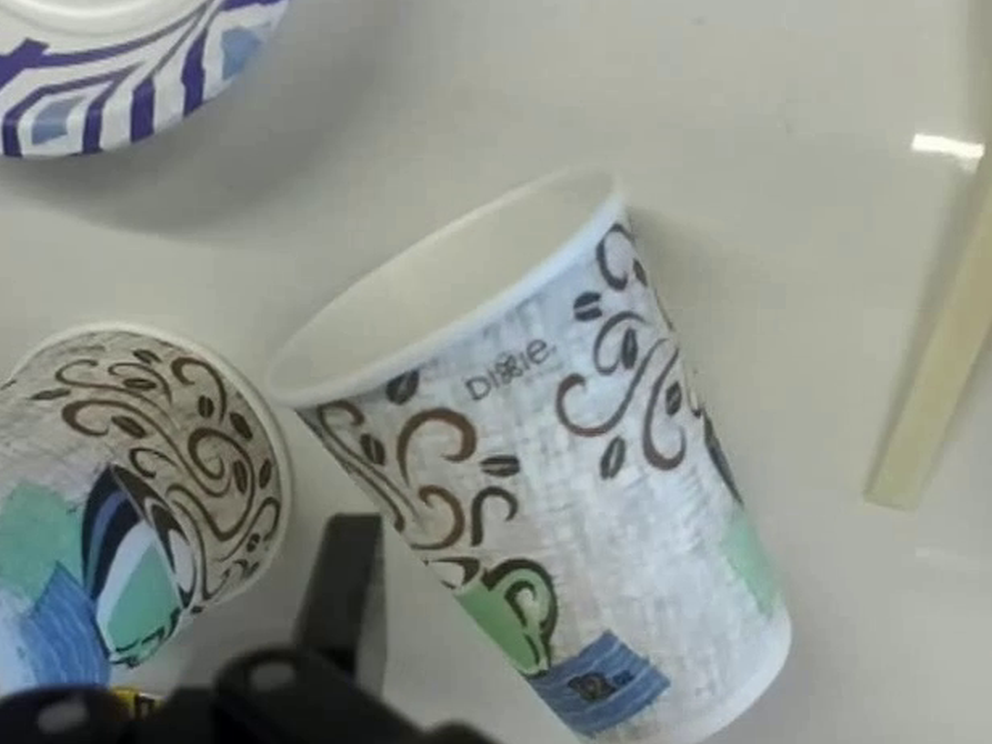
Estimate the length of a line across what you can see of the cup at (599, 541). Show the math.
Real span ≈ 13.3 cm
Endpoints: (416, 244), (715, 730)
Span in the image = √((715 - 416)² + (730 - 244)²) = 571 px
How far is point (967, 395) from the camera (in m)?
0.277
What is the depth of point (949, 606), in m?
0.296
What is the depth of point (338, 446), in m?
0.244
